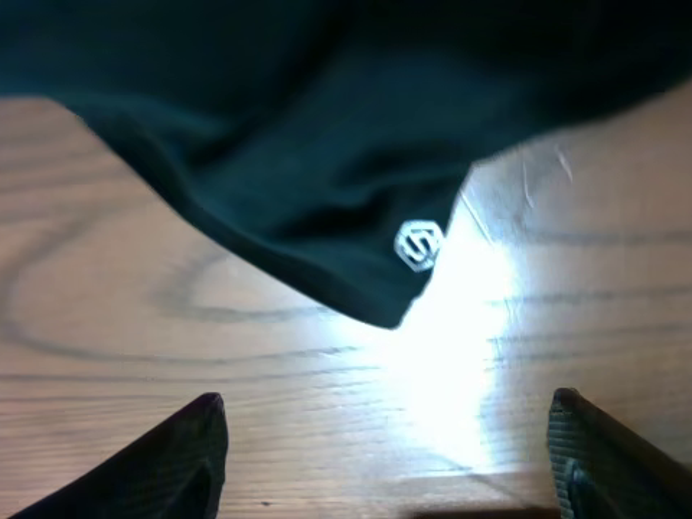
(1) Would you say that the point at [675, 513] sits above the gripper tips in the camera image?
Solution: no
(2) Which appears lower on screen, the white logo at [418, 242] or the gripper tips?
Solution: the gripper tips
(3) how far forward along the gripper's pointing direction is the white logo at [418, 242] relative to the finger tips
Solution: 2.9 inches
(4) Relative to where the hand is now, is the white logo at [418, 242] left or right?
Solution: right
